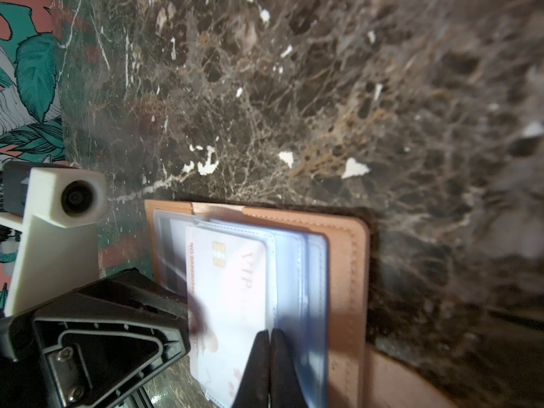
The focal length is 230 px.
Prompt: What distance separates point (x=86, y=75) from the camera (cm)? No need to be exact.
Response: It's 30 cm away.

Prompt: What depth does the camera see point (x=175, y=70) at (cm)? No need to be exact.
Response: 15 cm or so.

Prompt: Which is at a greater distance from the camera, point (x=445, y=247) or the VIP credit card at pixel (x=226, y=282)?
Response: That would be the VIP credit card at pixel (x=226, y=282).

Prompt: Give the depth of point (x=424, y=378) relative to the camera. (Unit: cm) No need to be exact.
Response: About 7 cm from the camera.

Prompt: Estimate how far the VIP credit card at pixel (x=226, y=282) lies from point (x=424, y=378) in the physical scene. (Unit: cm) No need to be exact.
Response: approx 8 cm

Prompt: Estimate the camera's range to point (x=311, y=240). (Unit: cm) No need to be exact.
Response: Estimated at 8 cm.

